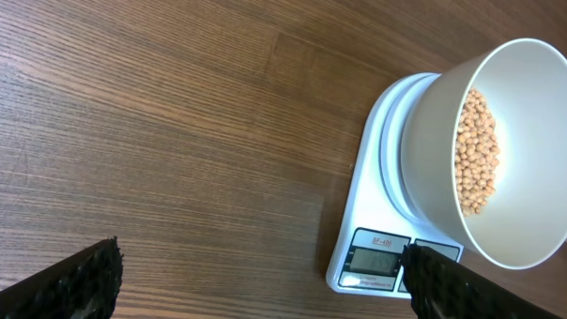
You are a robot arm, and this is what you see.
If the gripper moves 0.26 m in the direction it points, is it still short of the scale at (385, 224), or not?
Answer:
No.
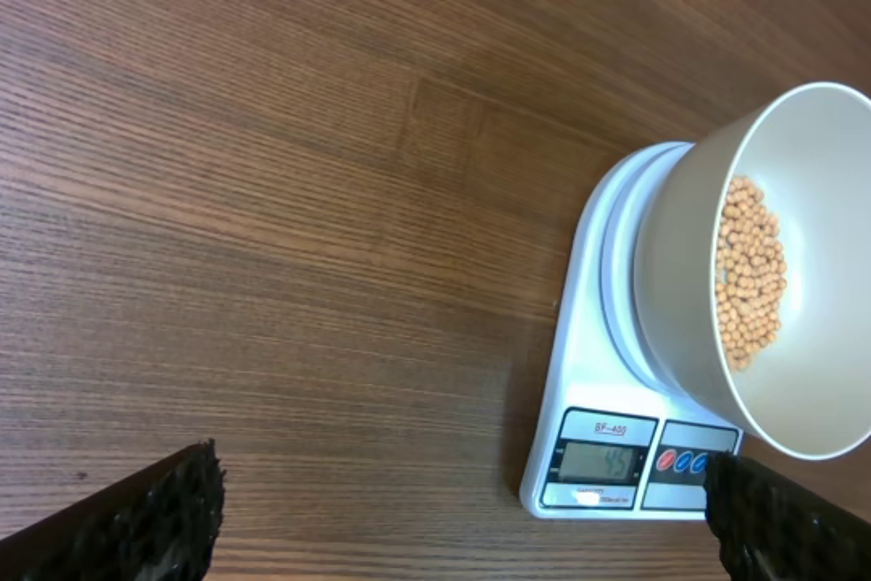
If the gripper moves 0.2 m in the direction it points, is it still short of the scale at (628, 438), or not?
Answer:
No.
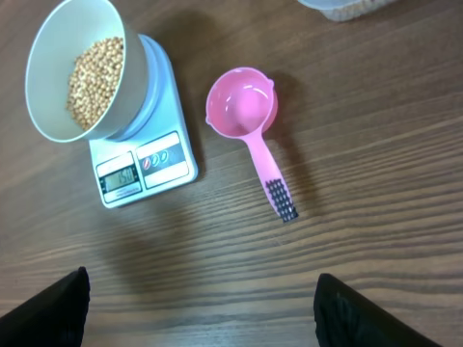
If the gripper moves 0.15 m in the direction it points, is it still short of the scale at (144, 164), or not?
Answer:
Yes.
